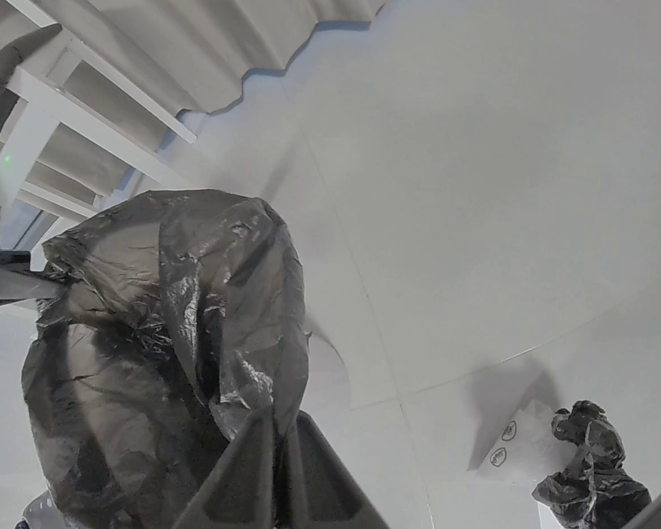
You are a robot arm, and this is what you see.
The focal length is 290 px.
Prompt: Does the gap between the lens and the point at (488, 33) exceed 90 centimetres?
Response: No.

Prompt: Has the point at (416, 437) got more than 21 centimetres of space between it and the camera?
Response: Yes.

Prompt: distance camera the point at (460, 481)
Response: Approx. 30.2 centimetres.

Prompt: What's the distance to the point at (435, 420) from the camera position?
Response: Approx. 33.6 centimetres.

